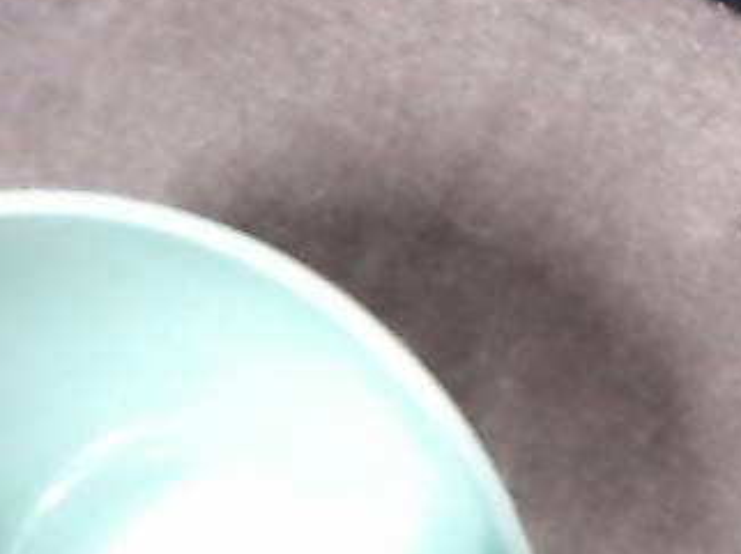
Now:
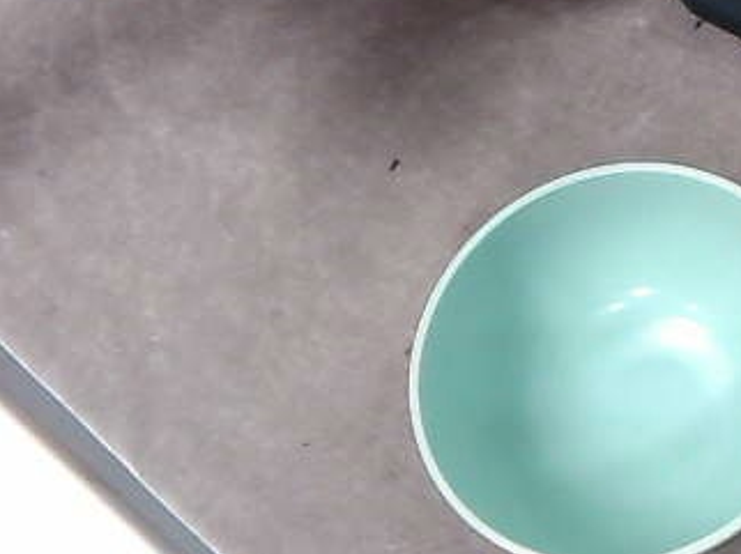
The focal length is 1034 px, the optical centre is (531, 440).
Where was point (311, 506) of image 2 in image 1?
out of view
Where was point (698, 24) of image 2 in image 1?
out of view
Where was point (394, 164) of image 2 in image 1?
out of view
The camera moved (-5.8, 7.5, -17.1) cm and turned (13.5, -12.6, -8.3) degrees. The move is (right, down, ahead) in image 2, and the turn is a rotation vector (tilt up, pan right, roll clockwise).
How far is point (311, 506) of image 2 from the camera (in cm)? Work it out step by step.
Match in image 1: out of view, so can't triangulate
Estimated depth ~ 36.4 cm
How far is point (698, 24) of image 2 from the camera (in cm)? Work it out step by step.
Match in image 1: out of view, so can't triangulate
Estimated depth ~ 37.1 cm
